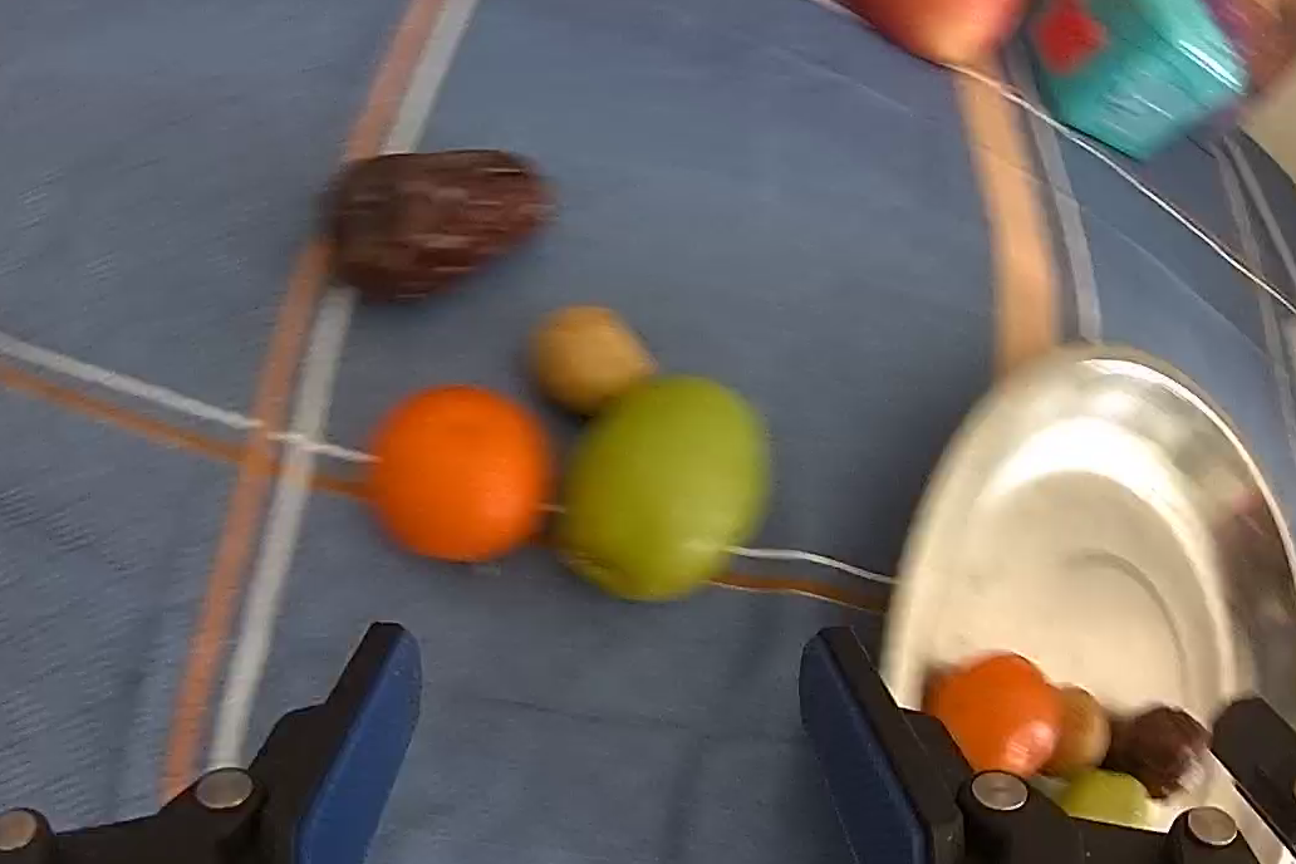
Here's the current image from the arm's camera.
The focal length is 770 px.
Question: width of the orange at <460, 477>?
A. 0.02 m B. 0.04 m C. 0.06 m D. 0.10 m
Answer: B. 0.04 m

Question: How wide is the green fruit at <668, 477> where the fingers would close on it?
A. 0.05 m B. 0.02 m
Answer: A. 0.05 m

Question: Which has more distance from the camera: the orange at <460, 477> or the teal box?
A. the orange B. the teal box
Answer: B. the teal box

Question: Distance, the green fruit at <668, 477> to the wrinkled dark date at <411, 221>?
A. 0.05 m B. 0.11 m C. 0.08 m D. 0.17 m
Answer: C. 0.08 m

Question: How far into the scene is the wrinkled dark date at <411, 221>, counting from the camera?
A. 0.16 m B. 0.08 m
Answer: A. 0.16 m

